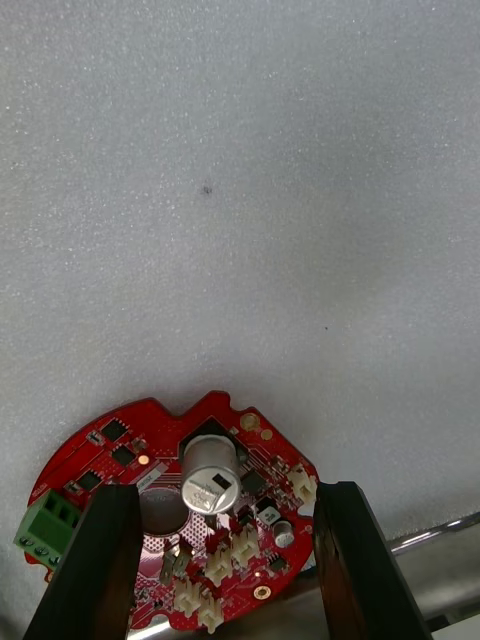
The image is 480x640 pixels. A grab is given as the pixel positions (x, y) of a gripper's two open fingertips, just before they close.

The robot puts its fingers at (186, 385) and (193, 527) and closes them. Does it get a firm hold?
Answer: Yes

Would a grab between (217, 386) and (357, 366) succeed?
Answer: No

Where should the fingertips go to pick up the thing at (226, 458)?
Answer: [[144, 465], [274, 454]]

